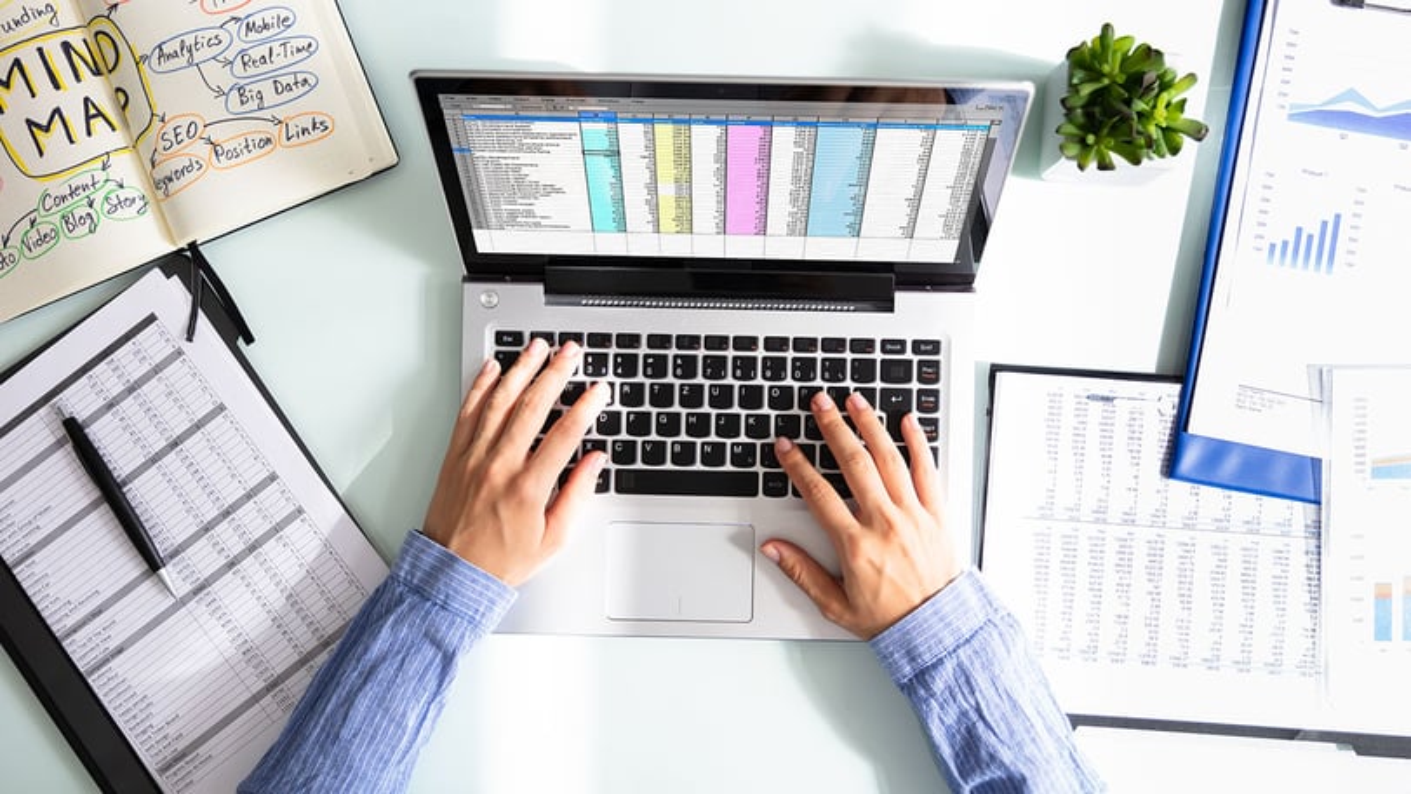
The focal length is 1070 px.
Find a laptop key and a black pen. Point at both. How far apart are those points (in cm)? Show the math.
Laptop key: at (686, 483), depth ≈ 67.1 cm
Black pen: at (117, 500), depth ≈ 67.3 cm
Offset across the image ≈ 35.7 cm
Depth offset = 67.3 − 67.1 = 0.2 cm
Distance = √(offset across the image² + depth offset²) = √(35.7² + 0.2²) = 35.7 cm
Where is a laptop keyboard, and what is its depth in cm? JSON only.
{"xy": [735, 403], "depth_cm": 67.4}
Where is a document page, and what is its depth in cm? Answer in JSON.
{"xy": [1145, 563], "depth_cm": 68.3}
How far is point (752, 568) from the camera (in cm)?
67.3
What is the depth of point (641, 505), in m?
0.67
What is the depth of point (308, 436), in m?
0.69
